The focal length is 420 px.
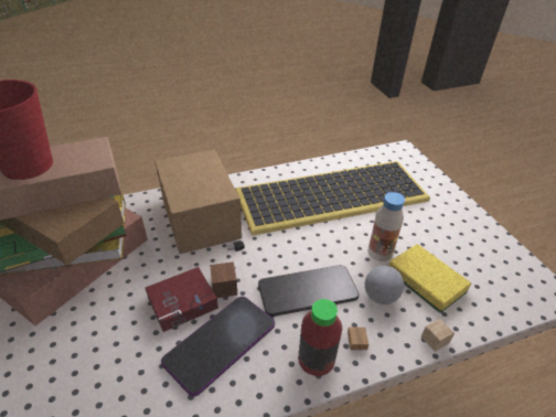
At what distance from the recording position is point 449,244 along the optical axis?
29.33 inches

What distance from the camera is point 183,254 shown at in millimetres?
712

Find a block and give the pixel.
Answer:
[437,334]

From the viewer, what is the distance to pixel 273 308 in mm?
622

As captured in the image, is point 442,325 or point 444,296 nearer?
point 442,325

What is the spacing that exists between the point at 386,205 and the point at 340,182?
20.9 centimetres

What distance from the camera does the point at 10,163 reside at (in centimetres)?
52.7

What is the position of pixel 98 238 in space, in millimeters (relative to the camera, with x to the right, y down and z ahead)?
(-250, 43, 588)

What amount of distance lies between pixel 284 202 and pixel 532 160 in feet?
5.806

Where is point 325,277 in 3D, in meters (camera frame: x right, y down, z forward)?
(0.076, 0.110, 0.670)

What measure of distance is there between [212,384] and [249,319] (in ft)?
0.347

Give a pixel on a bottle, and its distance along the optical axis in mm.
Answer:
[386, 227], 663 mm

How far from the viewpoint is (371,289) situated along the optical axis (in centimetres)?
61.7

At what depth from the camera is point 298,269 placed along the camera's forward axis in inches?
27.23

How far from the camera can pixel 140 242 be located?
0.722 metres

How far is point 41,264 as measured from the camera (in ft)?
1.979

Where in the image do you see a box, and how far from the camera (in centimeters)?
(181, 298), 61.0 centimeters

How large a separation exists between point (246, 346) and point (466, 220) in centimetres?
48.4
